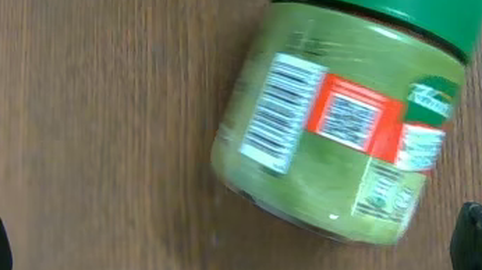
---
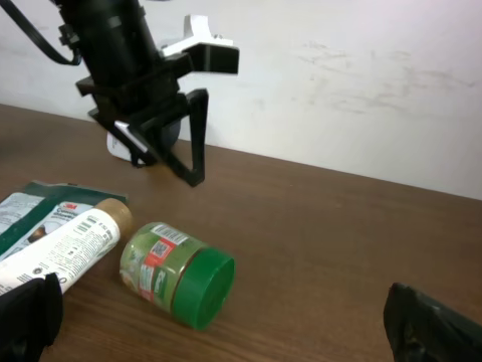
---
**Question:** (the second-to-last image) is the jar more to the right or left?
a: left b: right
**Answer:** b: right

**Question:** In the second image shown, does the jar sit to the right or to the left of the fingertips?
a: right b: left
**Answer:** b: left

